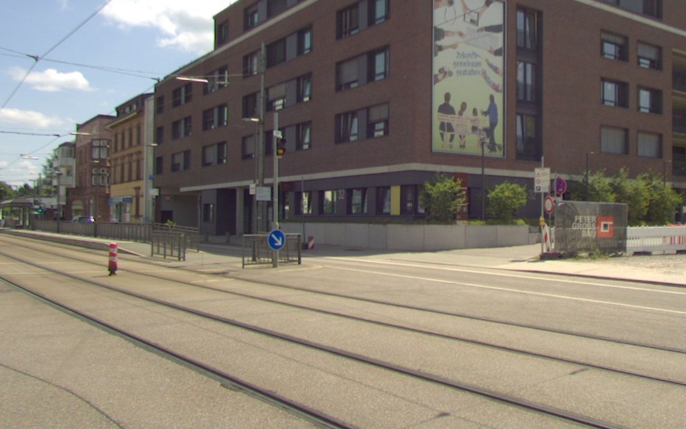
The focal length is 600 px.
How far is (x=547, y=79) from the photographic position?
33025 millimetres

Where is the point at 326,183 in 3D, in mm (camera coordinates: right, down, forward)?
(-922, -1786, 34876)

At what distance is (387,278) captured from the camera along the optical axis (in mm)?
14372

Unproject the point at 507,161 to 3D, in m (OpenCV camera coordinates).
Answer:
(8.84, -2.79, 31.34)

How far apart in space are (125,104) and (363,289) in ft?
211

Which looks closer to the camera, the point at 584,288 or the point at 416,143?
the point at 584,288

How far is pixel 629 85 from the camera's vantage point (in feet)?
121

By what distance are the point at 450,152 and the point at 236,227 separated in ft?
69.1

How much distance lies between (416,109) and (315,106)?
912 cm

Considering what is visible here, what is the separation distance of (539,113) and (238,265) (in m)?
21.0

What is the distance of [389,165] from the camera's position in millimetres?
29749

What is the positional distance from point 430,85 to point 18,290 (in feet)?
68.1

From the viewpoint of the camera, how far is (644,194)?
34.1 metres

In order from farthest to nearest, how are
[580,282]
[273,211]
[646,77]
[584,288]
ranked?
[273,211]
[646,77]
[580,282]
[584,288]

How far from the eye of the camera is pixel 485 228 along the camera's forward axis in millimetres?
27942

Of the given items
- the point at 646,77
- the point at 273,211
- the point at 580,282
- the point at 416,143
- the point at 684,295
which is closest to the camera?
the point at 684,295

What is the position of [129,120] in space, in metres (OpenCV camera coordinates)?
(-23.51, -10.12, 68.24)

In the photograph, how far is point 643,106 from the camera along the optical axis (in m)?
38.0

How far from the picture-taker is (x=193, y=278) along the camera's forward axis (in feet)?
49.8

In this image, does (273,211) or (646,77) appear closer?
(646,77)

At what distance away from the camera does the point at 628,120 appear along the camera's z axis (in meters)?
36.7

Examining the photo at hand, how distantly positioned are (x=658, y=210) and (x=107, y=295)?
33337 mm
